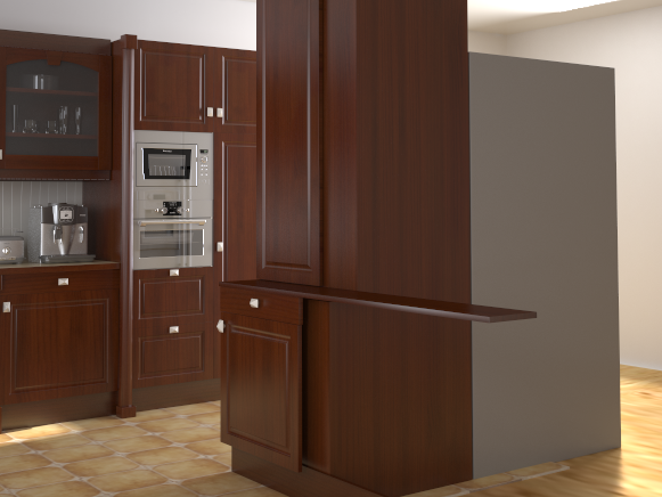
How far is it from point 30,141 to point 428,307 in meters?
2.95

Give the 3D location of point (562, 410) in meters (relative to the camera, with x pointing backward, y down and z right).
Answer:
(-4.46, 0.71, 1.02)

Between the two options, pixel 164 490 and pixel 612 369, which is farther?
pixel 612 369

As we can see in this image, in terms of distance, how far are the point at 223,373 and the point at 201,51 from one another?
7.17ft

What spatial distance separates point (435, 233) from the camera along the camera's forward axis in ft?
13.2

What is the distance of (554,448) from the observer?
175 inches

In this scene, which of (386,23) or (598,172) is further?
(598,172)

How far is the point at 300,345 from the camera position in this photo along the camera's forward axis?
3.83 m

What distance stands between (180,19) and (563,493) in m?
3.79

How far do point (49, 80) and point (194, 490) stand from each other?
2433mm

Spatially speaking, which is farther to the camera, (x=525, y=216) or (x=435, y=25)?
(x=525, y=216)

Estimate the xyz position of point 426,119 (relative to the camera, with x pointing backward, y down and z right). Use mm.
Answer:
(-3976, -515, 381)

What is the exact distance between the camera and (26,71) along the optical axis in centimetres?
533

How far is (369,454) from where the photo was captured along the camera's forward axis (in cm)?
388

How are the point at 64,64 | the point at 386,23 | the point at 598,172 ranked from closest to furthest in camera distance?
the point at 386,23 → the point at 598,172 → the point at 64,64

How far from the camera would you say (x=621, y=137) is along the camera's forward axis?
6914mm

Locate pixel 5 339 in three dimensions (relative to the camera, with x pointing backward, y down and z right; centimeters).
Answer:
(-522, 44, -162)

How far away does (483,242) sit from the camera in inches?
164

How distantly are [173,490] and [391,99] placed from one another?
176 centimetres

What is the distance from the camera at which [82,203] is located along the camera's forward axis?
5991 mm

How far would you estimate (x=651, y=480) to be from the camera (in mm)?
4132

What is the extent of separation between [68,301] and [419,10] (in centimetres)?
255

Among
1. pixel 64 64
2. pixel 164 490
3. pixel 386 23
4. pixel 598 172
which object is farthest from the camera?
pixel 64 64
